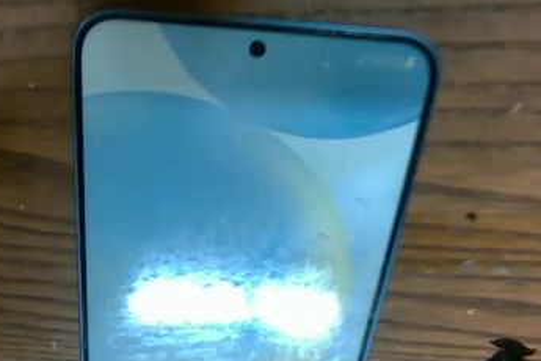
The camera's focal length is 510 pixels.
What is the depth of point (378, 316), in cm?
14.0
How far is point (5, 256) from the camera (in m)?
0.134
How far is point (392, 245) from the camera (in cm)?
12.1
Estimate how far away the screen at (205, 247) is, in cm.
12.2
